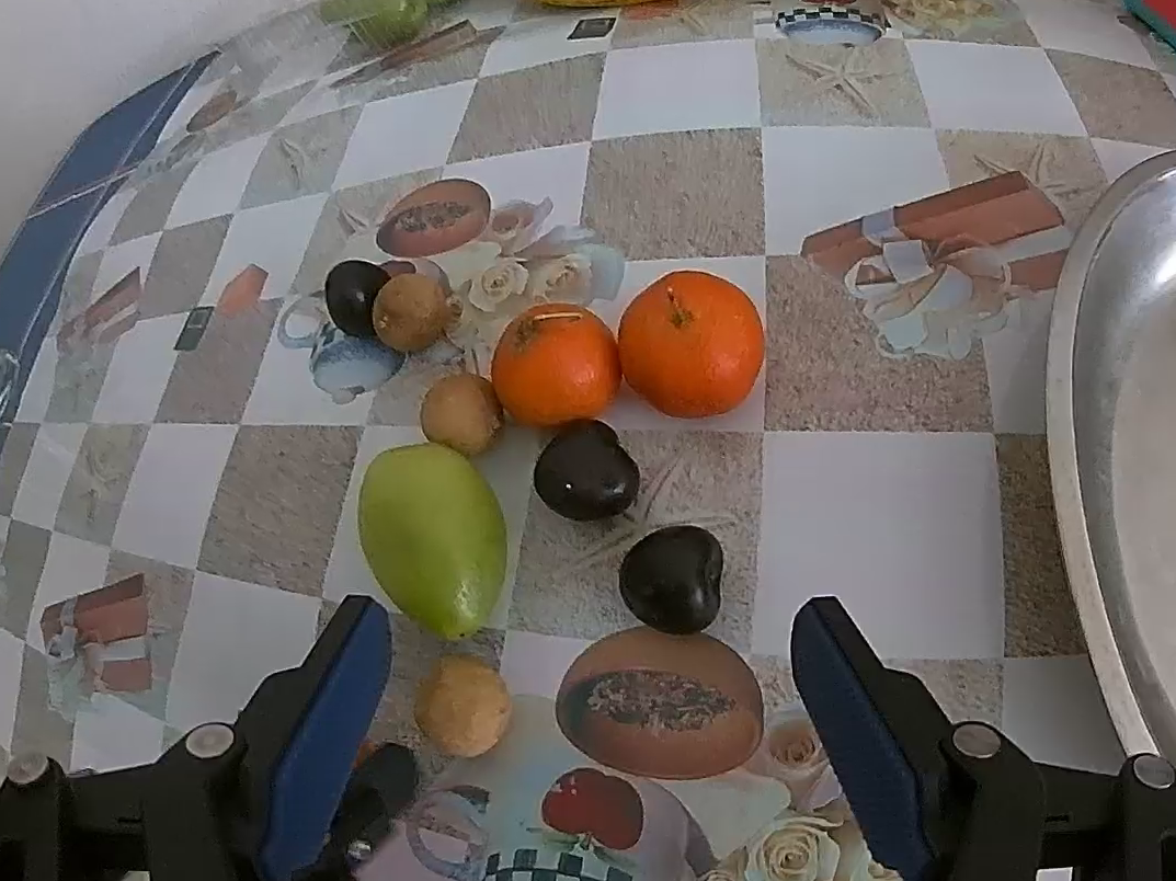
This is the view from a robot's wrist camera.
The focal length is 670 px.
**Reading the picture like a line of English text, which of the dark fruit near column 671, row 575 or the green mango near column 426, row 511 would you reach last?**
the dark fruit

**Which way in the image should the dark fruit near column 671, row 575 be dragged so it ends up nearer the green mango, right or left?**
left

**If the gripper ignored the item closer to the image's bottom edge, which of the small brown fruit near column 464, row 416 or the dark fruit near column 671, row 575 would it pick?**
the small brown fruit

